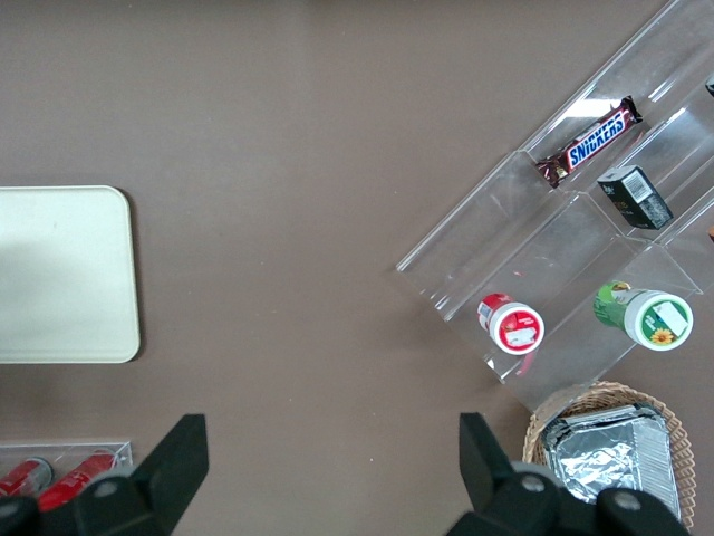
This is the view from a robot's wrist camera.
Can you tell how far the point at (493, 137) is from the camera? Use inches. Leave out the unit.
23.1
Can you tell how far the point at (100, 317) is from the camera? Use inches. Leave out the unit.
25.2
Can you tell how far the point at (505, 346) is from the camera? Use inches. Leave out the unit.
16.7
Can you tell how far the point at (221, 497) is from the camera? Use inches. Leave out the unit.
26.6
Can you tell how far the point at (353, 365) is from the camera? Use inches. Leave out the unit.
25.1
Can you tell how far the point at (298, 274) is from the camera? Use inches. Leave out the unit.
24.5
